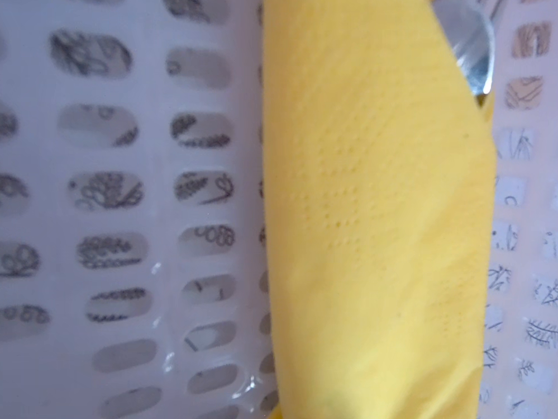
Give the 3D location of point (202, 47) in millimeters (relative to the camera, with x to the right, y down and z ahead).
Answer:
(-13, -25, 70)

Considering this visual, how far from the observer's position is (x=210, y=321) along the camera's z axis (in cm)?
8.2

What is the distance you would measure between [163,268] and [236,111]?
0.031 m

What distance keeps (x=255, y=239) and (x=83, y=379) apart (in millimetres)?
40

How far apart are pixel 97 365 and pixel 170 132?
0.043 m

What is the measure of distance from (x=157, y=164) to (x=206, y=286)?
0.082 feet

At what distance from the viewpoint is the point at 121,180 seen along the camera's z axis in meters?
0.069

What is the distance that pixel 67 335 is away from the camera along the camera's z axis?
70 mm

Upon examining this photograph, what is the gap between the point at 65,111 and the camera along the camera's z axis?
64 mm

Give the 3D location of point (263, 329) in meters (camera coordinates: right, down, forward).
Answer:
(-0.003, 0.027, 0.088)

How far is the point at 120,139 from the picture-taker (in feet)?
0.222

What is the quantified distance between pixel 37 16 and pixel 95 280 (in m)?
0.038

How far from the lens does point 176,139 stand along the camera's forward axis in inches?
2.83

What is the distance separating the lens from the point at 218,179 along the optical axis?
0.077 meters

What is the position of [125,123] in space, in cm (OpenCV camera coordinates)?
(-2.5, -1.3, 6.8)

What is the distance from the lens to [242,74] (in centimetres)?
7.4

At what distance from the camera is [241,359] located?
87 millimetres
